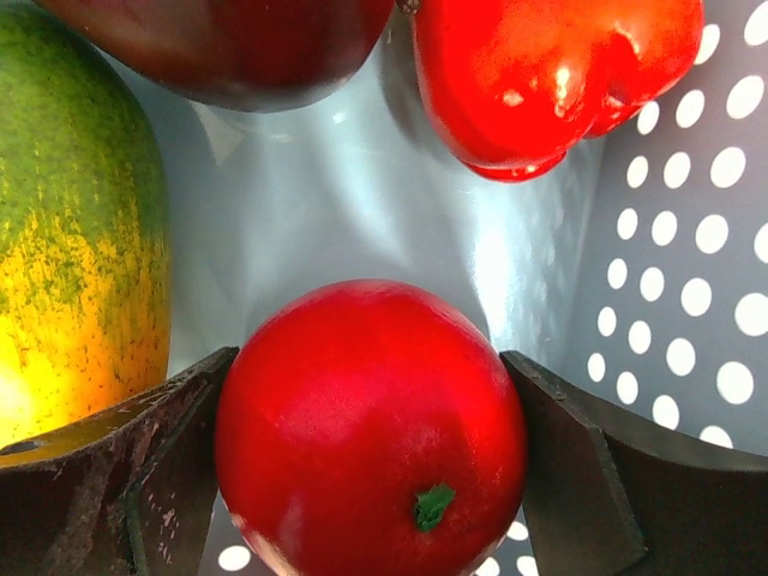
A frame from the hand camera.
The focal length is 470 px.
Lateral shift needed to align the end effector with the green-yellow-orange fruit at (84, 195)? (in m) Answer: 0.061 left
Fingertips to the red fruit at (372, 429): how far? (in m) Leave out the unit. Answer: 0.060
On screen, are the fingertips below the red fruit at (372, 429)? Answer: no
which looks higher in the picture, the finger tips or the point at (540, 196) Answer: the point at (540, 196)
